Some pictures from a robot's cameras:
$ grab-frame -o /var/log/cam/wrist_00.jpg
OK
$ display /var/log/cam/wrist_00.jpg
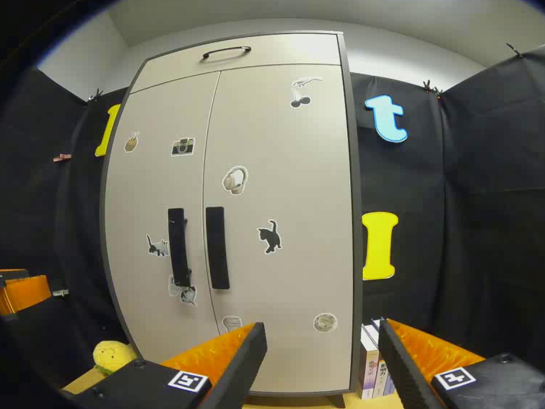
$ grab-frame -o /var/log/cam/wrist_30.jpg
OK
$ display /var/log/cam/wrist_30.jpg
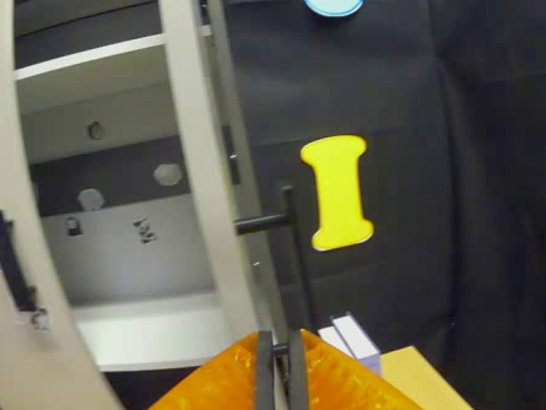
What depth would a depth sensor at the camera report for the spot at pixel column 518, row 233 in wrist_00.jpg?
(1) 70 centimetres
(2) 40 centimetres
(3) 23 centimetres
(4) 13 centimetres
(2) 40 centimetres
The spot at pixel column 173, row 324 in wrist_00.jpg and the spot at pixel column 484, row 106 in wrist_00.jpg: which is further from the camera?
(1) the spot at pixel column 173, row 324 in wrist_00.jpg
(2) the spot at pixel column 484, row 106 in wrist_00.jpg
(2) the spot at pixel column 484, row 106 in wrist_00.jpg
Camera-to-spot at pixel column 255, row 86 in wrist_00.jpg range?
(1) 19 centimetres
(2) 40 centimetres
(2) 40 centimetres
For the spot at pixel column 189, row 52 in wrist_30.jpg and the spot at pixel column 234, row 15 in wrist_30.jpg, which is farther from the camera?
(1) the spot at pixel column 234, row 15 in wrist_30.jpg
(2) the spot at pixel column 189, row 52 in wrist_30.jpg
(1) the spot at pixel column 234, row 15 in wrist_30.jpg
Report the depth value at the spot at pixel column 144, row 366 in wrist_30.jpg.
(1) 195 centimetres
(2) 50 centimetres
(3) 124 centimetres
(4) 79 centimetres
(2) 50 centimetres
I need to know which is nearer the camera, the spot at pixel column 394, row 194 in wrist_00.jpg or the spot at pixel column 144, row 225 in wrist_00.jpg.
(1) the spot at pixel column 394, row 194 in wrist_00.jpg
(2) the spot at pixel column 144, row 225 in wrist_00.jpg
(2) the spot at pixel column 144, row 225 in wrist_00.jpg
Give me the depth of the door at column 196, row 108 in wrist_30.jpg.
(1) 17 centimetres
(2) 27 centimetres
(1) 17 centimetres
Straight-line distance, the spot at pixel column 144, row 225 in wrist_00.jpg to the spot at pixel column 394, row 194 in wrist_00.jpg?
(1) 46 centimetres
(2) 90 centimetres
(2) 90 centimetres
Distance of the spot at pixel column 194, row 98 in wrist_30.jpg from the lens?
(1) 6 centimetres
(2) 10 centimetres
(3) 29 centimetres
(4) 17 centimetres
(4) 17 centimetres
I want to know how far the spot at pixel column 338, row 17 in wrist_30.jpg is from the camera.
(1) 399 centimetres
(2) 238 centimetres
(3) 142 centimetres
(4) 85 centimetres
(4) 85 centimetres
